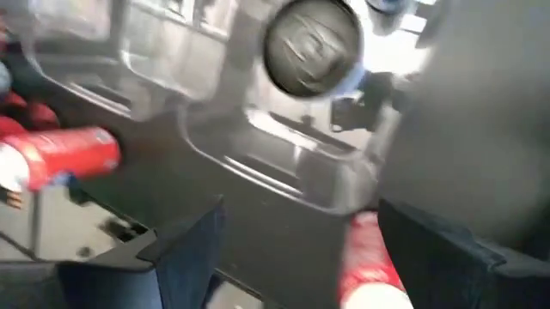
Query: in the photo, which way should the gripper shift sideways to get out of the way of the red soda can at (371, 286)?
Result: left
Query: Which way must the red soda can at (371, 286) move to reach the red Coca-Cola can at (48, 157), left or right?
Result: left
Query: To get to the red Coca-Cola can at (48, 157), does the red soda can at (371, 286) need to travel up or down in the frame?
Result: up
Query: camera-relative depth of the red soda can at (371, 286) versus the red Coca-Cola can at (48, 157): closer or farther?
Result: closer
